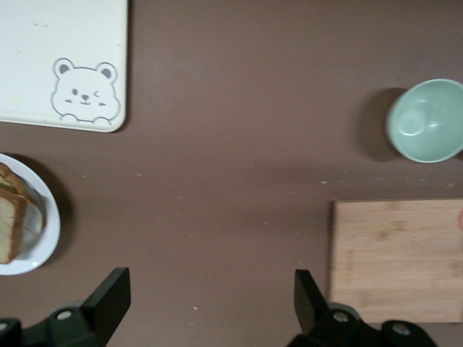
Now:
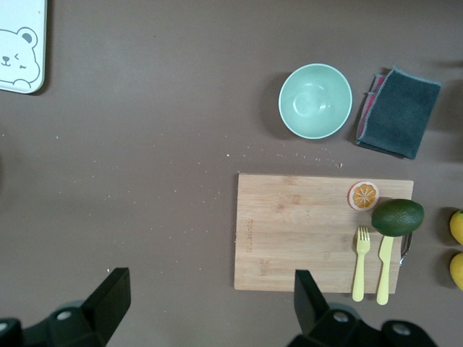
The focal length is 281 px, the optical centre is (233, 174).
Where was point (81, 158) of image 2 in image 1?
[164, 195]
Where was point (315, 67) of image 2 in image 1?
[434, 83]
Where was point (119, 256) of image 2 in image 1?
[206, 294]
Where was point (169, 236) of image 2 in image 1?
[260, 270]
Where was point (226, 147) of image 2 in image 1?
[322, 174]
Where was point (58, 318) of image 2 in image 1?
on the gripper
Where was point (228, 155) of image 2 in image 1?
[323, 182]
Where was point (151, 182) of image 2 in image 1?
[240, 215]
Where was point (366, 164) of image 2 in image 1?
out of view
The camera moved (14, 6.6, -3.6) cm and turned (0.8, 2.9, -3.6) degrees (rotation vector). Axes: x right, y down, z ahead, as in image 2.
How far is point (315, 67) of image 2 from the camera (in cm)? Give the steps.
In image 1: (434, 83)
Lens distortion: small
With the camera's turn undone = (434, 83) rotated by (-0.8, -2.9, 3.6) degrees = (417, 102)
Parallax in x = 417 - 315 = 102 px
Pixels from centre = 417 - 233 = 184 px
Depth = (focal length * move right - pixels from centre * move ahead) / parallax = (281 * 14 - 184 * (-3.6)) / 102 = (3934 - (-662.4)) / 102 = 4596.4 / 102 = 45.1 cm
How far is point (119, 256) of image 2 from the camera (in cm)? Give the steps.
In image 1: (206, 294)
Lens distortion: small
With the camera's turn undone = (206, 294) rotated by (-0.8, -2.9, 3.6) degrees = (184, 297)
Parallax in x = 184 - 119 = 65 px
Pixels from centre = 184 - 233 = -49 px
Depth = (focal length * move right - pixels from centre * move ahead) / parallax = (281 * 14 - (-49) * (-3.6)) / 65 = (3934 - 176.4) / 65 = 3757.6 / 65 = 57.8 cm
